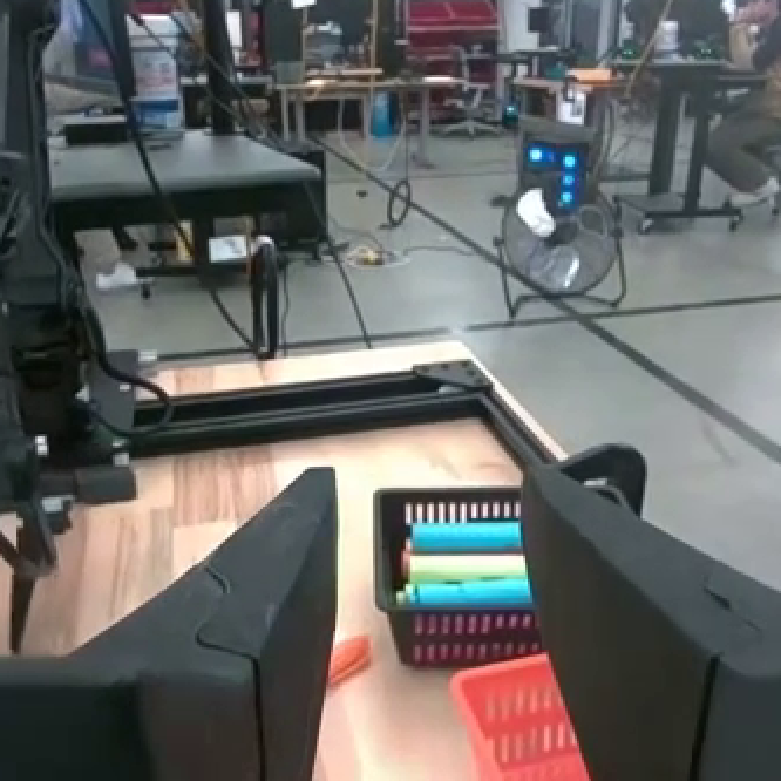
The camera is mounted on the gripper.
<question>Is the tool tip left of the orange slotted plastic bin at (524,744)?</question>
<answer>yes</answer>
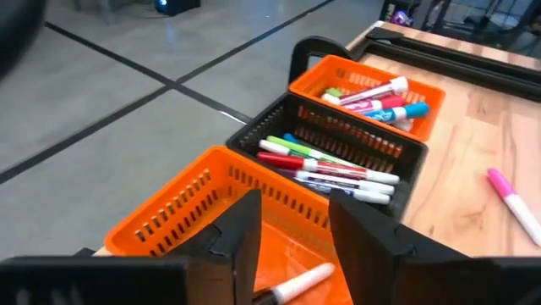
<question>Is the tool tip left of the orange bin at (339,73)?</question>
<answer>yes</answer>
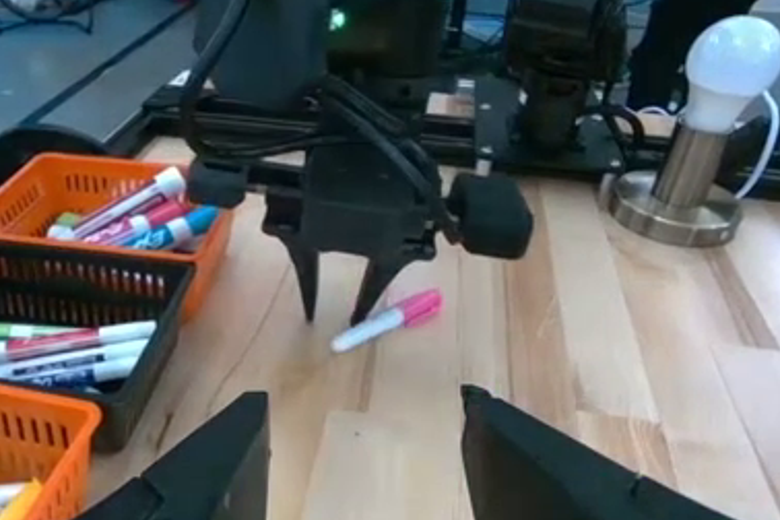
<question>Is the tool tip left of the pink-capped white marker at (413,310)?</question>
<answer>yes</answer>
